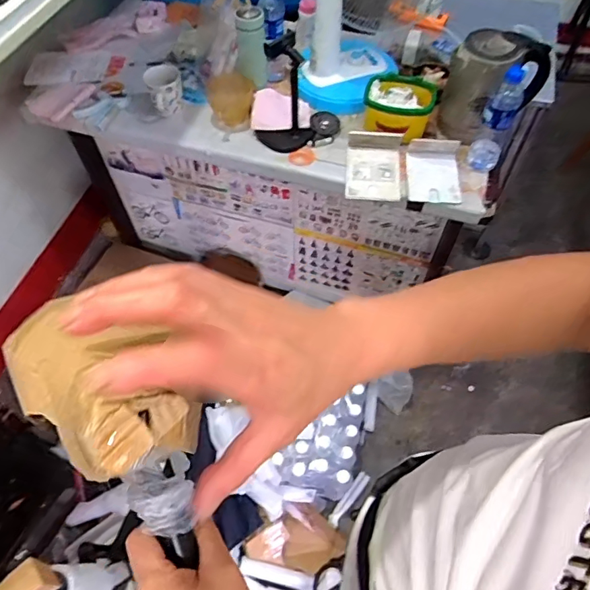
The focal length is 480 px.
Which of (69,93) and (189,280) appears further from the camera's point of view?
(69,93)

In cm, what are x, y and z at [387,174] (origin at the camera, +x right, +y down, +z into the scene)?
(21.1, -27.3, 108.4)

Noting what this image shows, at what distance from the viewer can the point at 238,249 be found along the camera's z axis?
66.47 inches

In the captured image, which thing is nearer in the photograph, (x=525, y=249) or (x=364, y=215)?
(x=364, y=215)

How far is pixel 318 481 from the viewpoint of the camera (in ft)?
4.29

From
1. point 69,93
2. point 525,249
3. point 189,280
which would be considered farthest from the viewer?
point 525,249

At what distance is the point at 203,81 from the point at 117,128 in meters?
0.25

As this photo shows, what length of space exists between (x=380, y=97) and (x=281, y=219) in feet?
1.62

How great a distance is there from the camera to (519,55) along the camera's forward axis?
1.01 meters

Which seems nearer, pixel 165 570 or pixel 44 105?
pixel 165 570

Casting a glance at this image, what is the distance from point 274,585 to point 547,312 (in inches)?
48.05

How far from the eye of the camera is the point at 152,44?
136.9cm

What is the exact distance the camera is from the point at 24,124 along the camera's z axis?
1335 mm

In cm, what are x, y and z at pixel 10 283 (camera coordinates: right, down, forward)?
(-91.6, -3.6, 153.9)

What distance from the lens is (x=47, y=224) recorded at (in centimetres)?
154.9

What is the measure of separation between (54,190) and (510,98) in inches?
51.55

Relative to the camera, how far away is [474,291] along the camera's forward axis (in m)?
0.37

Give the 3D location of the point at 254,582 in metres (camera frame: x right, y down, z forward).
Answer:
(-0.109, 0.768, 1.278)

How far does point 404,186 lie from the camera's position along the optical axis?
1.06m

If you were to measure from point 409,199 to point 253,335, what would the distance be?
2.842 feet

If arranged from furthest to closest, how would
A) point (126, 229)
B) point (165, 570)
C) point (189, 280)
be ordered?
1. point (126, 229)
2. point (165, 570)
3. point (189, 280)

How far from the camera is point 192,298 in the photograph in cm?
25.0

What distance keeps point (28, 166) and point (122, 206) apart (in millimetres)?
330
